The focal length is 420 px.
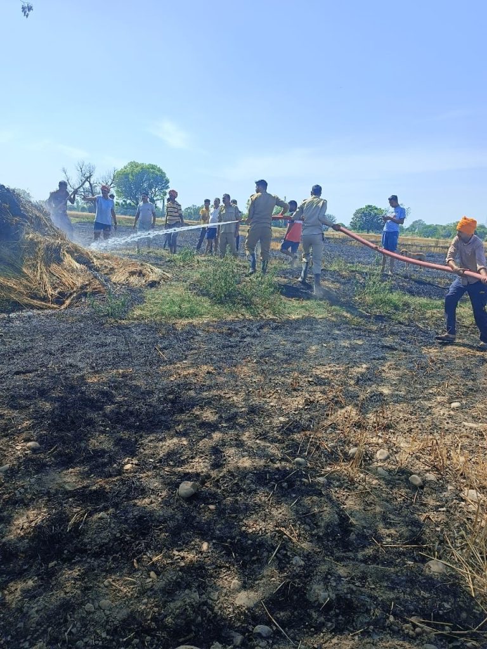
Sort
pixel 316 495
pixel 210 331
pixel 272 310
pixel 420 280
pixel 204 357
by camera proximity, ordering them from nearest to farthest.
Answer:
pixel 316 495 → pixel 204 357 → pixel 210 331 → pixel 272 310 → pixel 420 280

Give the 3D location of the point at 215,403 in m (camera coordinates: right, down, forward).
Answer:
(-0.22, 0.64, 3.38)

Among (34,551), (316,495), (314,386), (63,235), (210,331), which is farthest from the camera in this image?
(63,235)

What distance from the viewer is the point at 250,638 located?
60.7 inches

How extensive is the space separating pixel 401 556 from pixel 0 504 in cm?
195

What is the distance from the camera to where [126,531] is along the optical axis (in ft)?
6.45

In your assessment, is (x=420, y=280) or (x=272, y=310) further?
(x=420, y=280)

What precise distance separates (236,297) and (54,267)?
315 centimetres

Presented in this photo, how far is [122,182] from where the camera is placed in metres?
73.8

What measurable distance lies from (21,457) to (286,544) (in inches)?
63.4

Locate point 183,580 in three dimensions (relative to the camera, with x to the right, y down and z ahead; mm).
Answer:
(-249, 1063, 1742)

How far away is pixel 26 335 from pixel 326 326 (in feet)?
13.0

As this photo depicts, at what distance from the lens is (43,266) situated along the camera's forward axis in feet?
23.1

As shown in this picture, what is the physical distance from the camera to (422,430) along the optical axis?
3121mm

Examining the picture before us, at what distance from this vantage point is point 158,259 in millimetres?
11008

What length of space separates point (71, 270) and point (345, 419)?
5.85 metres

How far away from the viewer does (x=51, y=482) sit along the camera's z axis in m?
2.26

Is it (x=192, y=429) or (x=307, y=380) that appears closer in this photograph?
(x=192, y=429)

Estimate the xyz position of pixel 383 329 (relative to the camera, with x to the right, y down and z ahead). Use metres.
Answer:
(2.06, 0.08, 6.18)

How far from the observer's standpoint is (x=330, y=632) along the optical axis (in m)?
1.57

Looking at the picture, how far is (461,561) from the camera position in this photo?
1885 mm

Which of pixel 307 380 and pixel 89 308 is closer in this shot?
pixel 307 380

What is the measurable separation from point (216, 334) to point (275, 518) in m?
3.49
